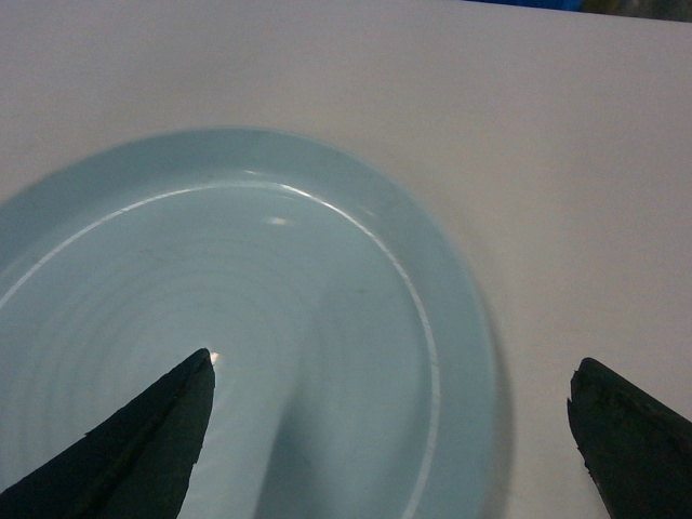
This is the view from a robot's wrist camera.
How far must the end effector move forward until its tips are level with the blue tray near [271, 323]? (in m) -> 0.041
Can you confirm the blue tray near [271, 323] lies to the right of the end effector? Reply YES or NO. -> NO
